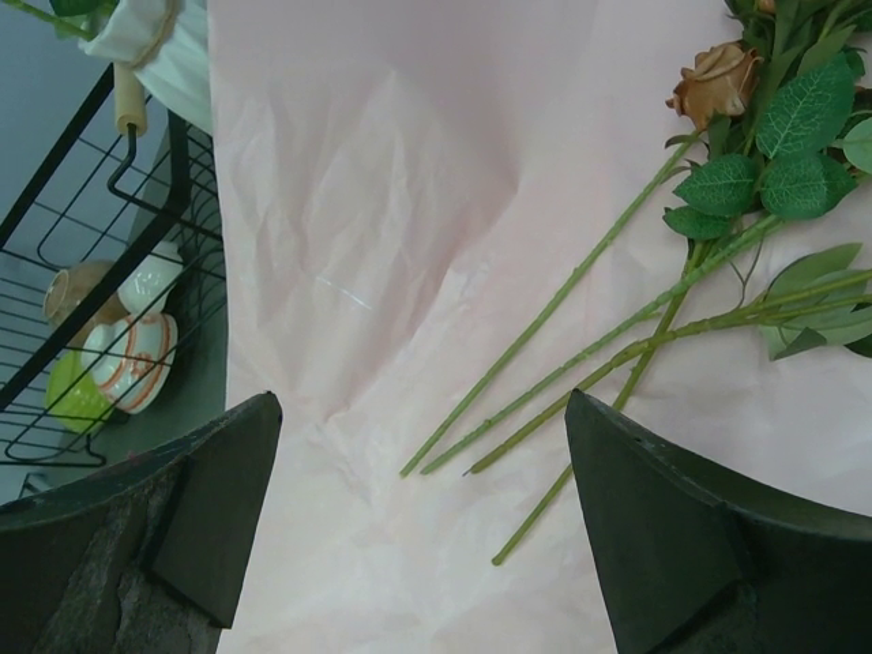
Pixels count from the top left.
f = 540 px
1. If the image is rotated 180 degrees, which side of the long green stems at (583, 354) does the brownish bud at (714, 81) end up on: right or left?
left
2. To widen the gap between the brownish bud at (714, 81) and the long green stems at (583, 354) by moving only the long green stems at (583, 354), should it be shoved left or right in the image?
left
